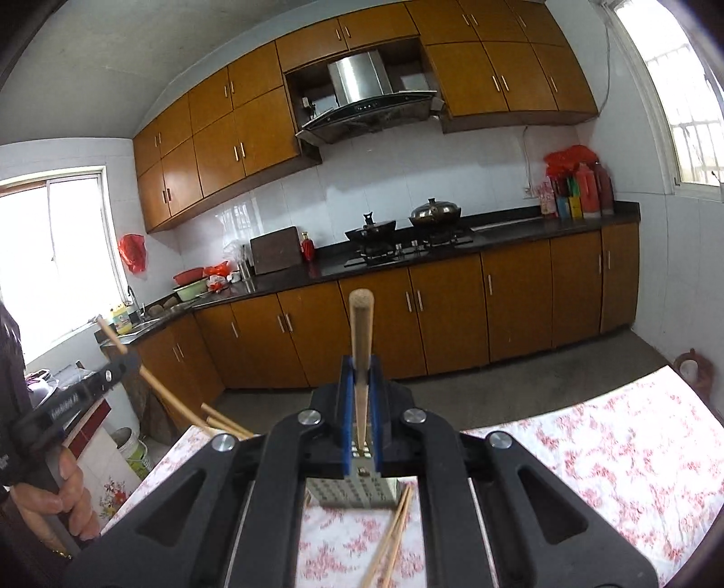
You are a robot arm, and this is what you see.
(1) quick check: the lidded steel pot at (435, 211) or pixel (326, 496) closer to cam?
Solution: pixel (326, 496)
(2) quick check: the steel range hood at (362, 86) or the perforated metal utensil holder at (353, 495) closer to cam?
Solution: the perforated metal utensil holder
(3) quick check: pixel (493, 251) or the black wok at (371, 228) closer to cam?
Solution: pixel (493, 251)
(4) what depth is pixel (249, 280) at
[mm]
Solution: 1997 mm
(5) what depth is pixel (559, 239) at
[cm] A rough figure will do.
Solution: 118 cm
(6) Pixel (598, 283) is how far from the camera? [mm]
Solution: 1185 mm
